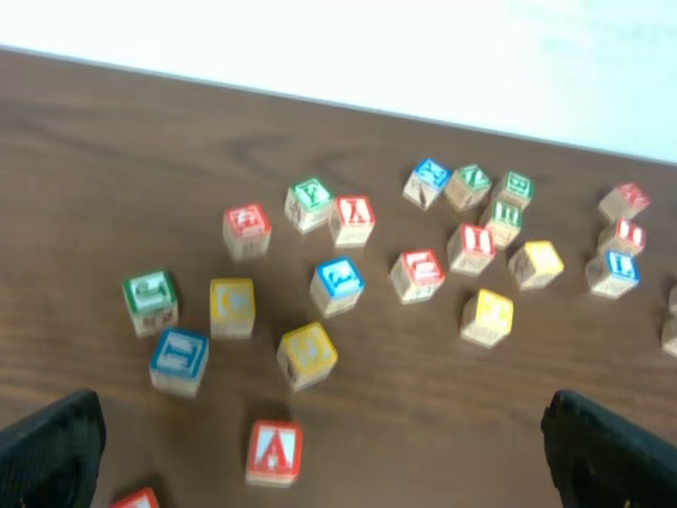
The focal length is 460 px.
Operator: What's the distance from the claw tips to the yellow cube @ column 488, row 312 in centimetres?
Robot: 29.9 centimetres.
Operator: What's the distance from the claw tips to the yellow-topped cube @ column 230, row 289 in centimetres?
Robot: 23.8 centimetres.
